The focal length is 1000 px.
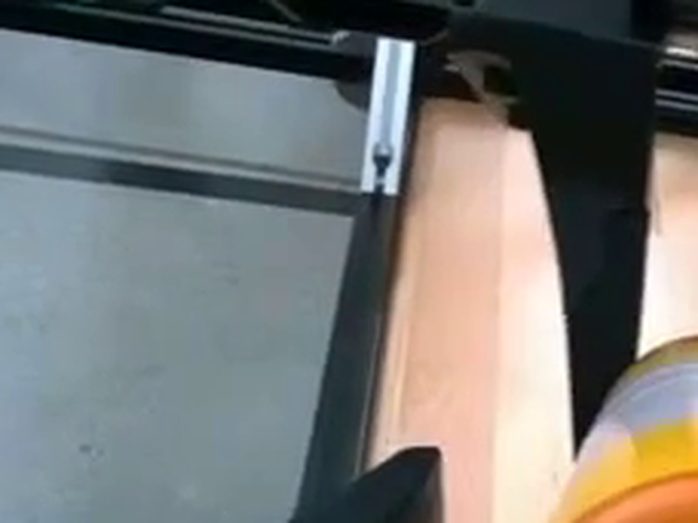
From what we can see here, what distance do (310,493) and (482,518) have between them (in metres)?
0.070

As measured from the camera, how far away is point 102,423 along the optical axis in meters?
1.484

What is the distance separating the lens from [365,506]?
0.291ft

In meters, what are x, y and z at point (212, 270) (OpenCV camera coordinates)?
(-0.211, 0.017, 1.723)

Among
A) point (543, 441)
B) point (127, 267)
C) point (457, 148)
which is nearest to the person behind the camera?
point (543, 441)

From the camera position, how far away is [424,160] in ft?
1.922

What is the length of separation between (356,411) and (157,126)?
1.647 meters

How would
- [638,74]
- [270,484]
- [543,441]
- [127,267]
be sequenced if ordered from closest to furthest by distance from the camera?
[638,74], [543,441], [270,484], [127,267]

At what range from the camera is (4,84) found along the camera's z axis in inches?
82.23

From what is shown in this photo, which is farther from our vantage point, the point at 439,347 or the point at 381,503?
the point at 439,347

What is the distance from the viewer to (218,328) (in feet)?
5.337

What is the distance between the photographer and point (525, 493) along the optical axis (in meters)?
0.411

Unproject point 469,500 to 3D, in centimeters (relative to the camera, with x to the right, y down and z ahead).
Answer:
(5.0, 9.9, 40.9)

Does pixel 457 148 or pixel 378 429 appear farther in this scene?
pixel 457 148

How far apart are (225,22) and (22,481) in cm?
94.4

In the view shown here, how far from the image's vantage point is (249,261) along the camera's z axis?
1.746 metres

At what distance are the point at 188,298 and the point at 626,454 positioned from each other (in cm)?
161.1

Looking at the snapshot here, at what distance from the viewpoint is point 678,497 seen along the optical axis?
6.9cm

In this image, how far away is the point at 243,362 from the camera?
1573mm

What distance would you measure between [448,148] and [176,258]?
3.927 ft

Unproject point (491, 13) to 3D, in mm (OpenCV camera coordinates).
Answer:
(20, -34, 136)

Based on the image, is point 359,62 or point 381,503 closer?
point 381,503

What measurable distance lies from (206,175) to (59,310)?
0.396 meters
